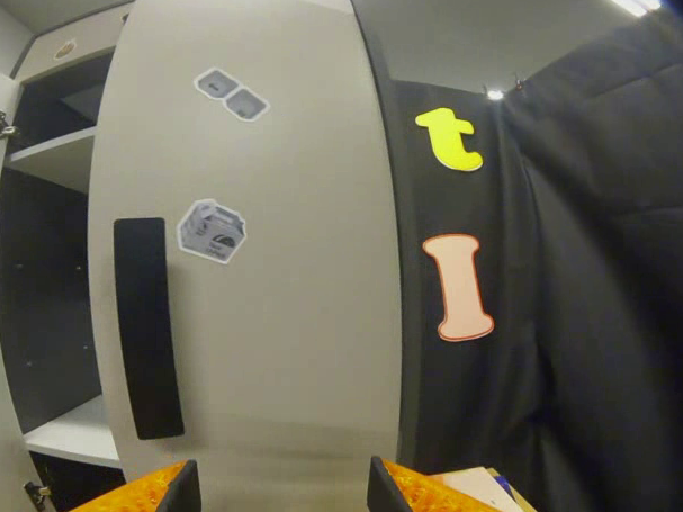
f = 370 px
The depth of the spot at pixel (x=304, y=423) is 11 inches.
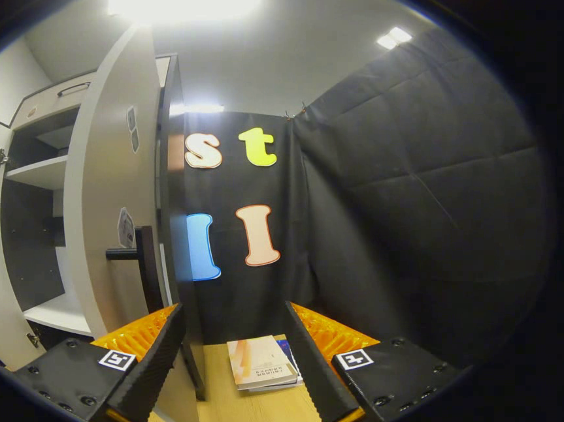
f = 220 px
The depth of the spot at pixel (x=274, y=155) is 44 inches.
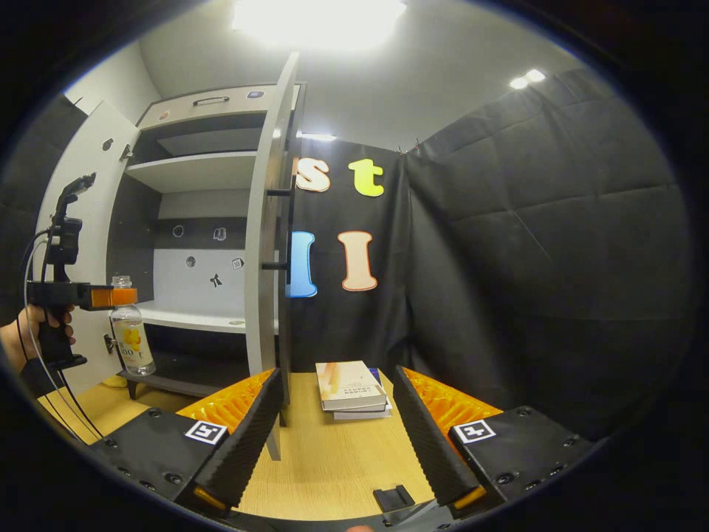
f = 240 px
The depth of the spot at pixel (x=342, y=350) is 42 inches.
